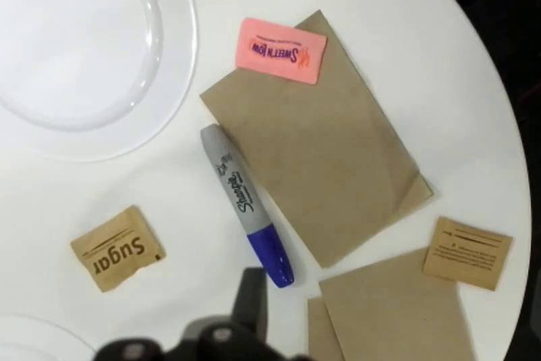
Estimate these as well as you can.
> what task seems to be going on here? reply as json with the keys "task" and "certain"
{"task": "tabletop manipulation, maybe picking up or sorting small items", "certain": false}
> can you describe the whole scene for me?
a white round-edged table is seen from above, with a sharpie marker, a few small sweetener and sugar packets, and some brown paper pieces lying on it. parts of white plates or dishes show on the left, and a dark gripper pokes in from the bottom. beyond the table's edge on the right it's mostly dark.
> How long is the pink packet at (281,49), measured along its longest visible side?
6.2 cm
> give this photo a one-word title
tabletop
